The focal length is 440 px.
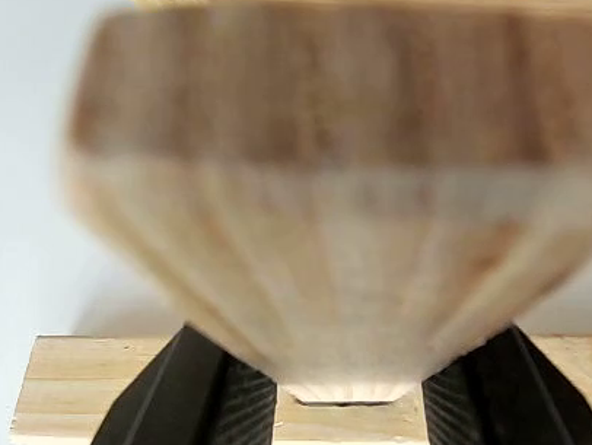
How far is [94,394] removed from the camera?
0.493 ft

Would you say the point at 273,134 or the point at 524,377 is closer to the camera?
the point at 273,134

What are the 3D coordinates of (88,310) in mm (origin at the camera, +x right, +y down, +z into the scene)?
(-84, 36, 187)

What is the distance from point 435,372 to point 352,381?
1.4 cm

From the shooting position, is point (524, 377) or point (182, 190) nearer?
point (182, 190)

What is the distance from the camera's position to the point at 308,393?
0.077 m

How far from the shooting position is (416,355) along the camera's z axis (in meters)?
0.061

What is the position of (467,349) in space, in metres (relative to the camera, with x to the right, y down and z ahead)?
(0.025, 0.019, 0.063)

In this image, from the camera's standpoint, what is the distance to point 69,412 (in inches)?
5.88

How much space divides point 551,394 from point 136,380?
0.194 feet

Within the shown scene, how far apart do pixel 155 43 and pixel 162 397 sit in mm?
46

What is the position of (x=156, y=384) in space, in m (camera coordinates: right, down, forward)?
(-0.020, 0.023, 0.065)

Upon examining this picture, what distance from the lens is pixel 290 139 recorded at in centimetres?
3.7

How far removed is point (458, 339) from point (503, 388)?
1.0 cm

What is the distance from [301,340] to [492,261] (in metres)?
0.027

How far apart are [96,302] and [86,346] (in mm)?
31

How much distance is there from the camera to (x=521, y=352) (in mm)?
64

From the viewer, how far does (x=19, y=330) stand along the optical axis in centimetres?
18.7

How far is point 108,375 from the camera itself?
0.152 m

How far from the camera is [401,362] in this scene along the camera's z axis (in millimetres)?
63
